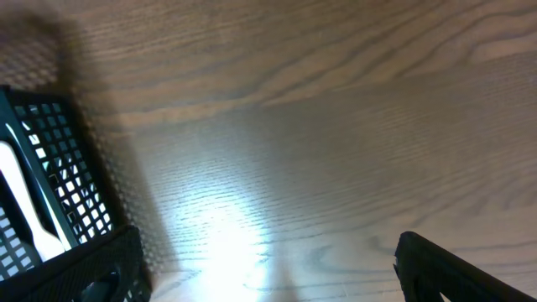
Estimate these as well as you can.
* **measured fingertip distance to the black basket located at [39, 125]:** 24.9 cm.
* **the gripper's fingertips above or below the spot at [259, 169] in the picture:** Below.
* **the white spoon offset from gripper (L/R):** Left by 25.2 cm.
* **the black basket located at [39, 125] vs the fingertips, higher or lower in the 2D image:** Higher.
